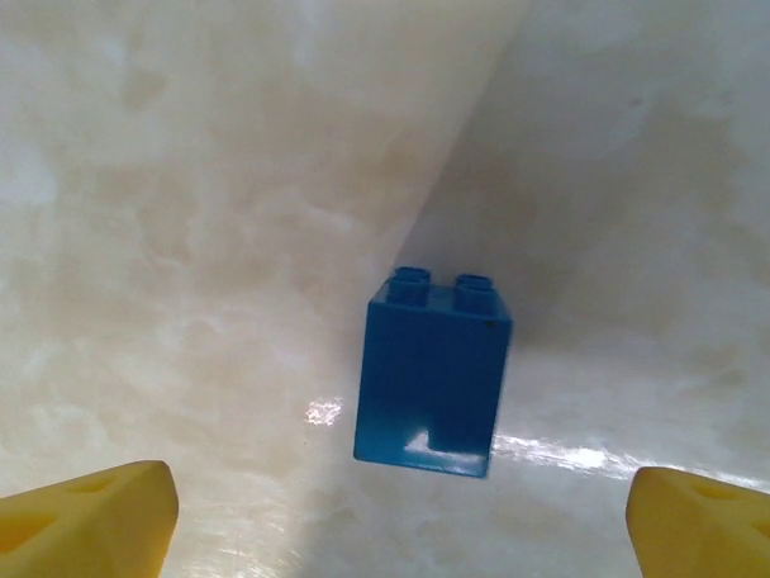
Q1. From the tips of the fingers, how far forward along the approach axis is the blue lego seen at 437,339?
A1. 2.5cm

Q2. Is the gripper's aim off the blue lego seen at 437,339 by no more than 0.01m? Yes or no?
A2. no

